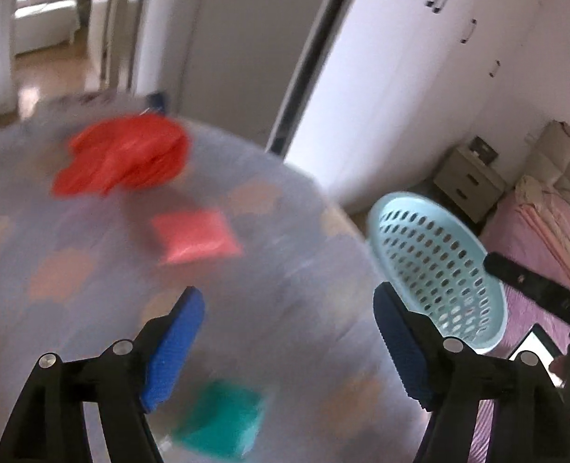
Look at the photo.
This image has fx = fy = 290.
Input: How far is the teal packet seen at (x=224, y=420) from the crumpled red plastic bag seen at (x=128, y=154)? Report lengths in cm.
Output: About 19.3cm
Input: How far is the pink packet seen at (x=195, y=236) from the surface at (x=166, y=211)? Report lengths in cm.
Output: About 4.9cm
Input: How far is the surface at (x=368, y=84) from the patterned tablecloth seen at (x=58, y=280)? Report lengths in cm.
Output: About 75.7cm
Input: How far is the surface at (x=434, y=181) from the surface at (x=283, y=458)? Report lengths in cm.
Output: About 225.7cm
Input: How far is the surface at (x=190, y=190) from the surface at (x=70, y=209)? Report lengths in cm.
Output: About 11.1cm
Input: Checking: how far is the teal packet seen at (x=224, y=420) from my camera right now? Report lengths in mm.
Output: About 129mm
